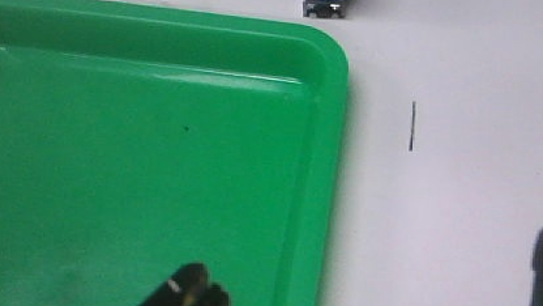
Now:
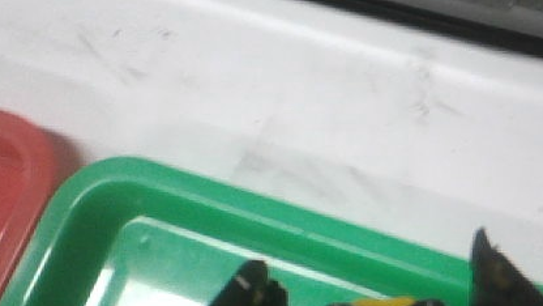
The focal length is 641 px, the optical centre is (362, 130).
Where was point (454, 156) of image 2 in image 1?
out of view
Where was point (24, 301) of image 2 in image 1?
out of view
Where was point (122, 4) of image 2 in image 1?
out of view
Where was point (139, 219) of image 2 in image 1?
out of view
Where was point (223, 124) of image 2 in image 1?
out of view
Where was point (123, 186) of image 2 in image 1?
out of view
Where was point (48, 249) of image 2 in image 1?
out of view
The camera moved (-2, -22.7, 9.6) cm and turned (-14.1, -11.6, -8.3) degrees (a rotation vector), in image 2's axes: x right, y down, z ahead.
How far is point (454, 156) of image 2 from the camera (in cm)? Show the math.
Same point in image 1: out of view, so can't triangulate
Estimated depth ~ 32.5 cm
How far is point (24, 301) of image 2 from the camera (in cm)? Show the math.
Same point in image 1: out of view, so can't triangulate
Estimated depth ~ 29.3 cm
